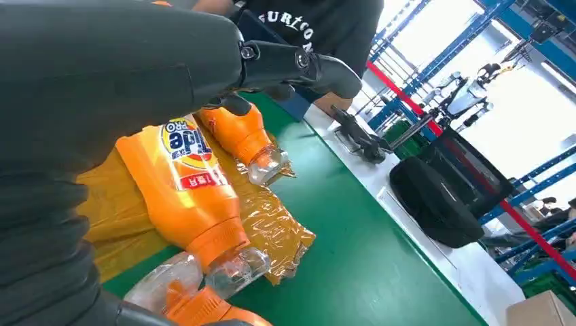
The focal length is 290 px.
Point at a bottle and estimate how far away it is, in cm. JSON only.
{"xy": [193, 203], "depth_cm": 23.9}
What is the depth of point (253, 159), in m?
0.38
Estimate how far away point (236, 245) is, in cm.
24.2
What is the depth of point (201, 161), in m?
0.26
